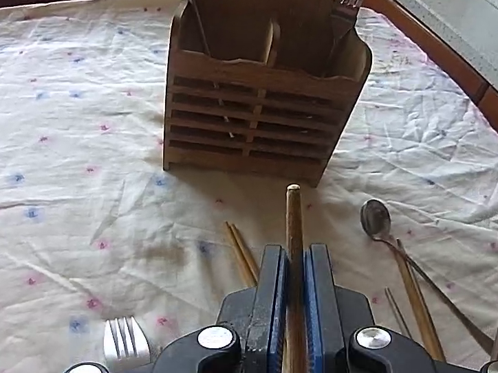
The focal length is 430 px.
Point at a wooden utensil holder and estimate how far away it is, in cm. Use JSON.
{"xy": [240, 112], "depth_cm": 32.6}
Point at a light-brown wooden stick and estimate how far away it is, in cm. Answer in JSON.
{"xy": [427, 330], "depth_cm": 30.1}
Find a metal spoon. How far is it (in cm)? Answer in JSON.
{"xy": [373, 212], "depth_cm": 36.4}
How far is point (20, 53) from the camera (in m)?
0.414
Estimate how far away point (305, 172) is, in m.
0.379
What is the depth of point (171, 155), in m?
0.350
